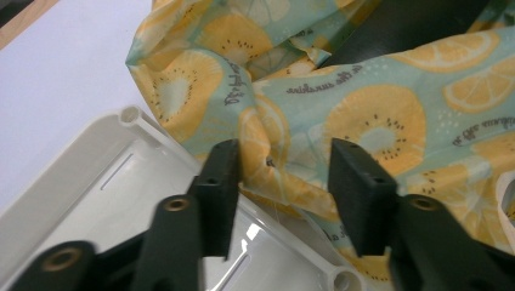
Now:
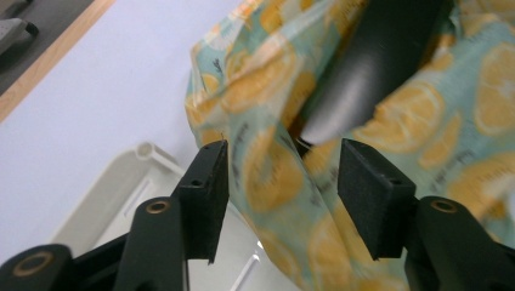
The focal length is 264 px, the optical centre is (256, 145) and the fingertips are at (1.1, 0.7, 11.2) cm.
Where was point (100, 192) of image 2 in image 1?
[73, 159]
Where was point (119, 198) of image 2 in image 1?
[96, 170]
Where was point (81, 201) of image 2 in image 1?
[50, 168]
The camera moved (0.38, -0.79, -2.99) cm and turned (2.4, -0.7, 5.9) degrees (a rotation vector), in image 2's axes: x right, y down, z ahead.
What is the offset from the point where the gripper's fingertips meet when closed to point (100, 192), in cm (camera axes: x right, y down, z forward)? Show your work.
Match in image 1: (73, 159)
Lens distortion: small
Without the rotation = (73, 159) rotated by (-2.4, 0.7, -5.9) degrees = (80, 188)
Disparity in x = 80 - 100 = -20 px
Pixels from centre = 80 - 256 = -176 px
Depth = (focal length × move right - pixels from centre × move ahead) / disparity = (264 × 0.38 - (-176) × (-2.99)) / (-20) = (100.32 - 526.24) / (-20) = -425.92 / (-20) = 21.3 cm
Right of the camera ≈ -12.7 cm
Down from the camera ≈ 3.9 cm
From the fingertips = (right, down, depth) - fingertips = (-12.7, 3.9, 21.3) - (1.1, 0.7, 11.2) = (-13.8, 3.2, 10.1) cm
Between the fingers? no
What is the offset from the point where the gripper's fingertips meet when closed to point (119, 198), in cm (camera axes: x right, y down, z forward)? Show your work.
Match in image 1: (96, 170)
Lens distortion: small
Without the rotation = (96, 170) rotated by (-2.4, 0.7, -5.9) degrees = (103, 197)
Disparity in x = 103 - 119 = -16 px
Pixels from centre = 103 - 256 = -153 px
Depth = (focal length × move right - pixels from centre × move ahead) / disparity = (264 × 0.38 - (-153) × (-2.99)) / (-16) = (100.32 - 457.47) / (-16) = -357.15 / (-16) = 22.3 cm
Right of the camera = (x - centre x) × depth / focal length = (119 - 256) × 22.3 / 264 = -11.6 cm
Down from the camera = (y - centre y) × depth / focal length = (198 - 145) × 22.3 / 264 = 4.5 cm
From the fingertips = (right, down, depth) - fingertips = (-11.6, 4.5, 22.3) - (1.1, 0.7, 11.2) = (-12.7, 3.8, 11.1) cm
Between the fingers? no
